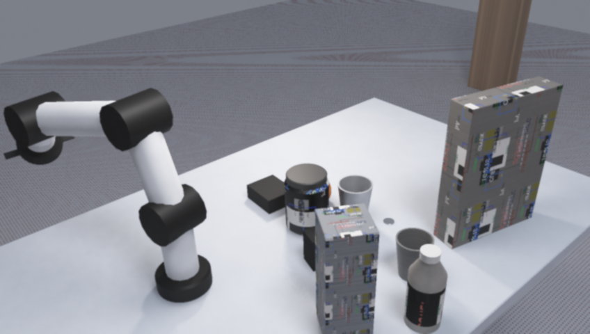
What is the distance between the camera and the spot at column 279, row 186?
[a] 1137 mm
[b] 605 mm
a
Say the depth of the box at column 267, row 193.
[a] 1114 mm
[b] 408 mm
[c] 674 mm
a
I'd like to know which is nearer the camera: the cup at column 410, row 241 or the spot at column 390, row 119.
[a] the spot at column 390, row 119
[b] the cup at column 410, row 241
b
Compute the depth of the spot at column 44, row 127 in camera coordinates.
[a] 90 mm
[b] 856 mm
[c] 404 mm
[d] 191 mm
b
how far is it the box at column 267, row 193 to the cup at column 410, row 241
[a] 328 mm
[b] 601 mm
a
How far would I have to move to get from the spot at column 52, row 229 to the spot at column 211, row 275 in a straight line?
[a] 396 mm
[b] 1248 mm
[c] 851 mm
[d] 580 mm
a
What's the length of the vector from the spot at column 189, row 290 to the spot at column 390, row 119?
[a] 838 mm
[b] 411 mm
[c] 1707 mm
a
